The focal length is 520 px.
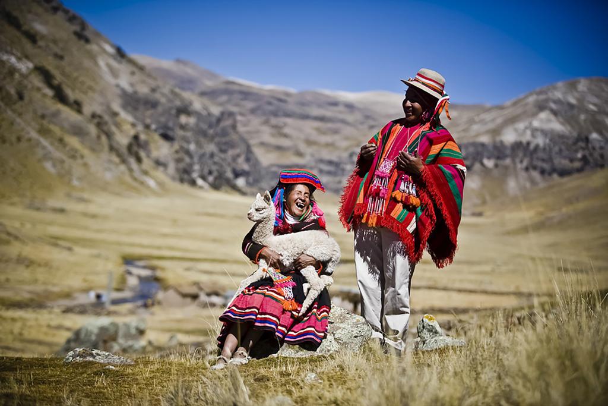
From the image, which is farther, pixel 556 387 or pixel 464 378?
pixel 464 378

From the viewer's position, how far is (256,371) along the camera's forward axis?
14.1 ft

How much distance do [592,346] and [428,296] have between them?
21310 millimetres

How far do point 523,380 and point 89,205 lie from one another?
186ft

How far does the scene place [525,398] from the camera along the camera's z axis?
2.58 meters

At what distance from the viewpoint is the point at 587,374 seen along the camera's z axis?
2.59 m

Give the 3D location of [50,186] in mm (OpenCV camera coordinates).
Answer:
(-27854, -1829, 57000)

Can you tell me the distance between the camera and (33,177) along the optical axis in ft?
185

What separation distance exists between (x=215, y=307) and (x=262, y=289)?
616 inches

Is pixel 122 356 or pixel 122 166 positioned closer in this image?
pixel 122 356

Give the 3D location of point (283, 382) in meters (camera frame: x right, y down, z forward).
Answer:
(-0.15, 1.34, 3.87)

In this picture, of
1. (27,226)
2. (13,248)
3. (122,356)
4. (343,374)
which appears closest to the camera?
(343,374)

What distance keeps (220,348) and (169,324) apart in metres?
14.1

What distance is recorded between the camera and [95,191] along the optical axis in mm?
64188

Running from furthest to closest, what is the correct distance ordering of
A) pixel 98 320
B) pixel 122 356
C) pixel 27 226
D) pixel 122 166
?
1. pixel 122 166
2. pixel 27 226
3. pixel 98 320
4. pixel 122 356

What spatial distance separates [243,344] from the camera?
487cm

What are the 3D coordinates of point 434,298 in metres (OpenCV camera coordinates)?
(5.94, 4.31, 23.52)

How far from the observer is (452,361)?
12.0ft

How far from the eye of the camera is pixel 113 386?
4016mm

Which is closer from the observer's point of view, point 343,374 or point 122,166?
point 343,374

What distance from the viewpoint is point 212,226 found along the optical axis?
4975 cm

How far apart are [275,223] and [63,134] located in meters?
73.4

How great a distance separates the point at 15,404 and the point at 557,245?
5504 cm
